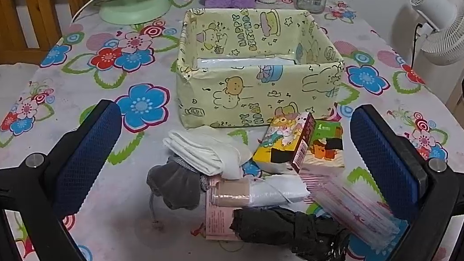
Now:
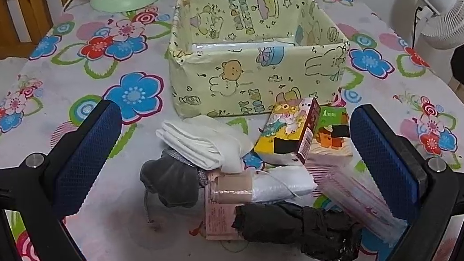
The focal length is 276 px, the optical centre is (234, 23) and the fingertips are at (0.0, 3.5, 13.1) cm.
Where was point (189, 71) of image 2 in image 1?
[194, 86]
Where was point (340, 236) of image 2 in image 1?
[329, 240]
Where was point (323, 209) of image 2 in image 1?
[314, 215]
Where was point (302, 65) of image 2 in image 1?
[299, 82]
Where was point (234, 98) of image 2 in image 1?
[236, 111]
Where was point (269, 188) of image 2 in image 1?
[265, 194]
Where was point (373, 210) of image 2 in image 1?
[361, 218]
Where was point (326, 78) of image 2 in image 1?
[321, 94]
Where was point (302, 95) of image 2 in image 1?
[299, 109]
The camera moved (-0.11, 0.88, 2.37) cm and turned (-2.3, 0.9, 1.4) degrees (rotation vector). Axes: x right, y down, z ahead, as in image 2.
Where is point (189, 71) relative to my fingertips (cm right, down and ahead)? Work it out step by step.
Match in image 1: (194, 86)
Lens distortion: small
Corrected for the turn = (194, 86) rotated by (2.3, -0.9, -1.4) degrees = (191, 76)
Disparity in y = 76 − 71 = 5 px, too small to triangulate
Estimated depth ≈ 26.3 cm
Right of the camera ≈ -4.4 cm
Down from the camera ≈ 4.7 cm
Offset = (right, down, depth) − fingertips = (-4.4, 4.7, 26.3) − (0.0, 3.5, 13.1) = (-4.4, 1.2, 13.2) cm
Between the fingers? no
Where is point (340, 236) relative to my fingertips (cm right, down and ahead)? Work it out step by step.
Match in image 1: (329, 240)
Lens distortion: too large to triangulate
Estimated depth ≈ 16.2 cm
Right of the camera ≈ 8.6 cm
Down from the camera ≈ 17.3 cm
Offset = (right, down, depth) − fingertips = (8.6, 17.3, 16.2) − (0.0, 3.5, 13.1) = (8.6, 13.8, 3.1) cm
Between the fingers? no
